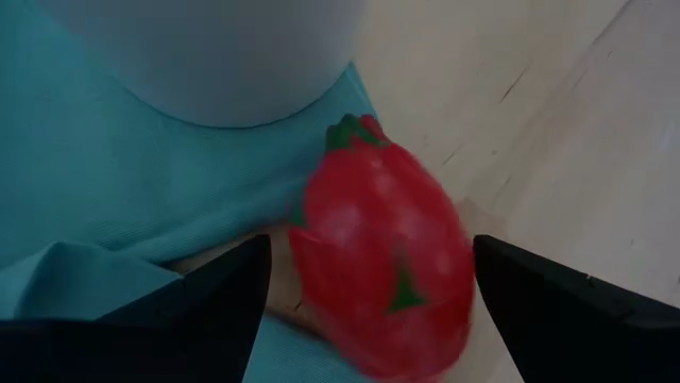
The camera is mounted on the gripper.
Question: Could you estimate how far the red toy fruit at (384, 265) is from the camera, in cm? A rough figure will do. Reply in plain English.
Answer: In camera coordinates, the red toy fruit at (384, 265) has a depth of 8 cm.

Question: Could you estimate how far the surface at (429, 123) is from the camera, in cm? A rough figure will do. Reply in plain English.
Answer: In camera coordinates, the surface at (429, 123) has a depth of 13 cm.

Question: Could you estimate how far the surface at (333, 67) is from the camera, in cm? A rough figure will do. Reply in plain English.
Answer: In camera coordinates, the surface at (333, 67) has a depth of 11 cm.

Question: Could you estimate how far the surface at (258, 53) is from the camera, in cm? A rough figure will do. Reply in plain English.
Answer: In camera coordinates, the surface at (258, 53) has a depth of 8 cm.

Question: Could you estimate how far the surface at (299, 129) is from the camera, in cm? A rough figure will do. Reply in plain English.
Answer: In camera coordinates, the surface at (299, 129) has a depth of 11 cm.

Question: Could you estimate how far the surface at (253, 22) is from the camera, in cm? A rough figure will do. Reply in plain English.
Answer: In camera coordinates, the surface at (253, 22) has a depth of 7 cm.

